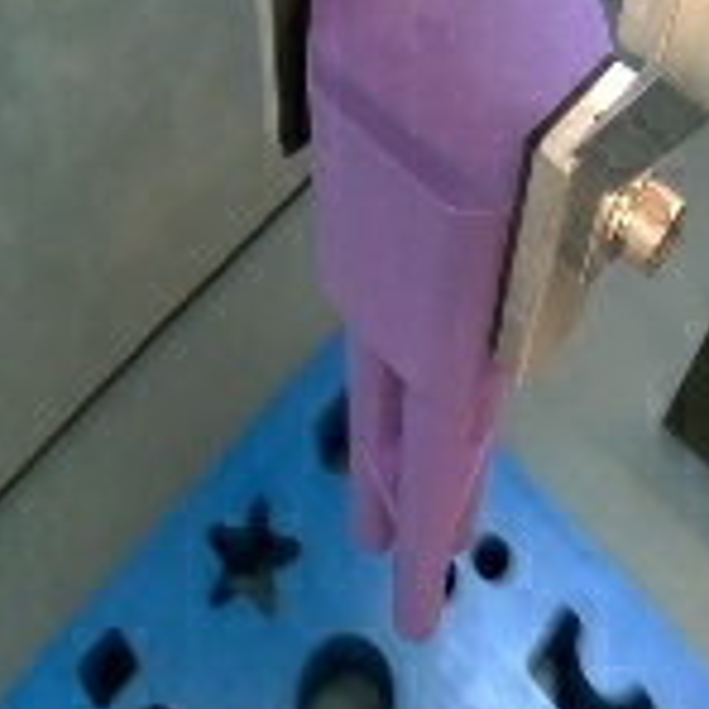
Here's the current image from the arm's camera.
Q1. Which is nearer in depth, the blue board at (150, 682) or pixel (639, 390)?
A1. blue board at (150, 682)

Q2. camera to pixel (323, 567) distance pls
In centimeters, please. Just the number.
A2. 34.7

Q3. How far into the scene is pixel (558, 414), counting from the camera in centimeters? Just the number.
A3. 43.4

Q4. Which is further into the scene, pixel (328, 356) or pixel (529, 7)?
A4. pixel (328, 356)

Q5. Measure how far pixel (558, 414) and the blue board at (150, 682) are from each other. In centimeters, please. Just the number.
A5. 24.7

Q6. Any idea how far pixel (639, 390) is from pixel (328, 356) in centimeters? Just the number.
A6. 18.8

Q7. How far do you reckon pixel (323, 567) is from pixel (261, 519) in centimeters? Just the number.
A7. 4.5

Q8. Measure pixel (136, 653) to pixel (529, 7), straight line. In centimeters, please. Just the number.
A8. 27.1

